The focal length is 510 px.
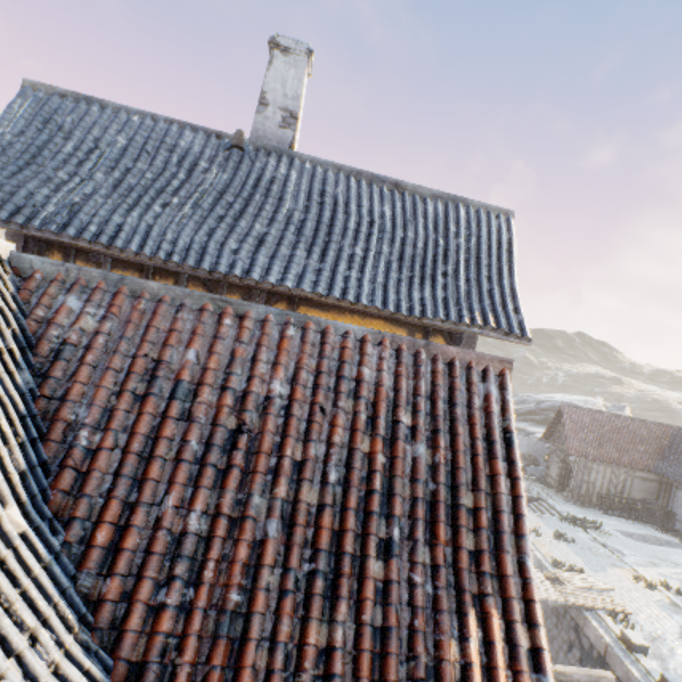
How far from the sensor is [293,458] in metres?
4.73

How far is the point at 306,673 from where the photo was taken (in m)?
3.54

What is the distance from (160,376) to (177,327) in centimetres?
63

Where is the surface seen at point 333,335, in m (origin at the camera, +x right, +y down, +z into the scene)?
(-0.06, -0.04, 5.76)

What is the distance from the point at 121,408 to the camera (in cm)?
471

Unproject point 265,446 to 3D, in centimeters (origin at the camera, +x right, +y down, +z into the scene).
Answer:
(-68, 99, 471)

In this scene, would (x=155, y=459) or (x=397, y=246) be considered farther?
(x=397, y=246)

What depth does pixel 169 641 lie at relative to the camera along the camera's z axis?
359 cm

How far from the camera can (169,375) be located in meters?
5.07

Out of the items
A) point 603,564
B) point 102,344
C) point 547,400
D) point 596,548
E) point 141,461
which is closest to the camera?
point 141,461

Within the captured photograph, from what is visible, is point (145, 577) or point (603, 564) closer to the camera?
point (145, 577)

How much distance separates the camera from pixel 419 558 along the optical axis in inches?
169

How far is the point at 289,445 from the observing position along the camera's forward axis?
4.76 metres

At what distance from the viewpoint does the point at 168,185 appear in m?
9.88

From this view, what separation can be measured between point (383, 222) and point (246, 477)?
717cm

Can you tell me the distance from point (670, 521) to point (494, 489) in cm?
3024

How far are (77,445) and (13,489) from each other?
0.71 m

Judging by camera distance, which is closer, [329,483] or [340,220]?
[329,483]

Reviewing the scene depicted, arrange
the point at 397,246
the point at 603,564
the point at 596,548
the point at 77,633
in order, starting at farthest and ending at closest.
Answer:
the point at 596,548 → the point at 603,564 → the point at 397,246 → the point at 77,633

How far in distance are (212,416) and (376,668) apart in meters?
2.59

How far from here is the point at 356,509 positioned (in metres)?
4.52

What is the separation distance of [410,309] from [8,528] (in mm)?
6769

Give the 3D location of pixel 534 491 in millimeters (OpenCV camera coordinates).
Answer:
(12688, 9877, 31679)
